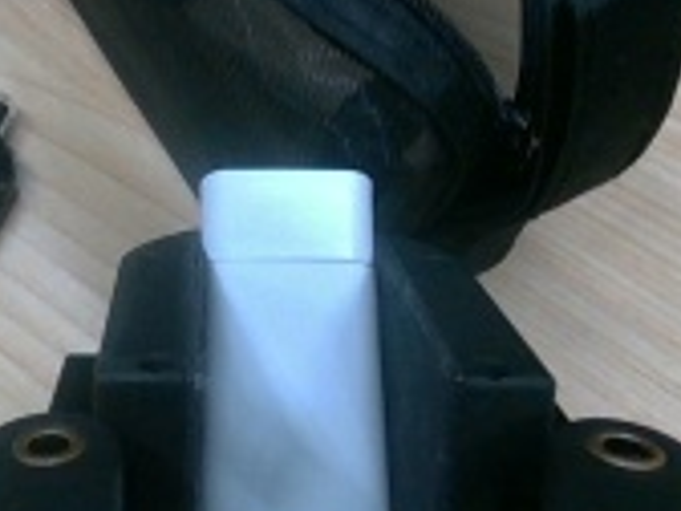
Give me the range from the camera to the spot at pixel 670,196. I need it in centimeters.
20.1
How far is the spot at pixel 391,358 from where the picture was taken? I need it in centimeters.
9.5
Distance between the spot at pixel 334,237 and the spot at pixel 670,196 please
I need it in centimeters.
12.3
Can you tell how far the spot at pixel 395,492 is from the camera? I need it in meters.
0.091
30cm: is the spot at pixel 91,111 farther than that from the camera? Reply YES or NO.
NO
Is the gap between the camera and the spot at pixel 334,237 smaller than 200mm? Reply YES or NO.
YES
